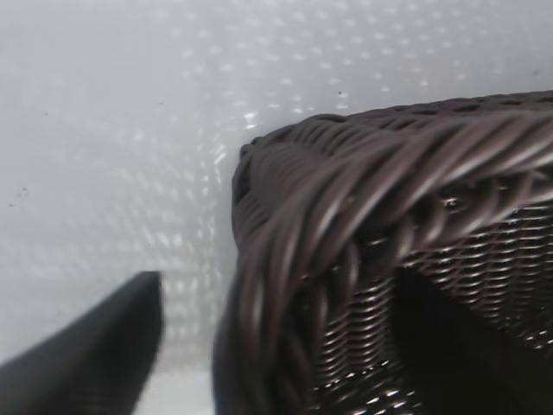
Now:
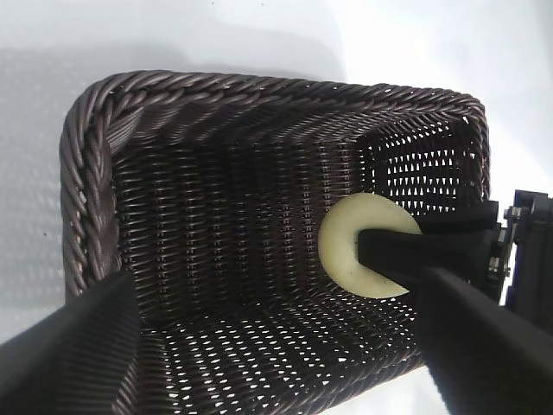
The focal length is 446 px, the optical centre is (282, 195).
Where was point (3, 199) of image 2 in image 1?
[104, 236]
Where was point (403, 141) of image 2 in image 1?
out of view
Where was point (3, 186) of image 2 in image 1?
[102, 217]
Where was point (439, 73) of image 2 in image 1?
out of view
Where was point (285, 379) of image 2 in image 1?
out of view
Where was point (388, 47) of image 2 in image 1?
out of view
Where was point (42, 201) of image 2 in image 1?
[162, 231]
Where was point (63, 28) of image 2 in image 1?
out of view
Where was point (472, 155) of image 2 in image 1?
out of view
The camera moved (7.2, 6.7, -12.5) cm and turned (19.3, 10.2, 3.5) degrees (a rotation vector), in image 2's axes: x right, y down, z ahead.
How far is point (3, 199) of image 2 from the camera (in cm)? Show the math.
In image 1: (104, 236)
Lens distortion: small
Corrected for the turn = (104, 236) rotated by (-19.3, -10.2, -3.5) degrees = (-14, 429)
Shift in y = 429 - 199 = 230 px
Pixels from centre = 429 - 195 = 234 px
Depth = (focal length * move down - pixels from centre * move ahead) / shift = (446 * 6.7 - 234 * (-12.5)) / 230 = (2988.2 - (-2925)) / 230 = 5913.2 / 230 = 25.7 cm
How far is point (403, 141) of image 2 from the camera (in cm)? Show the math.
In image 1: out of view, so can't triangulate
Depth ≈ 35.0 cm
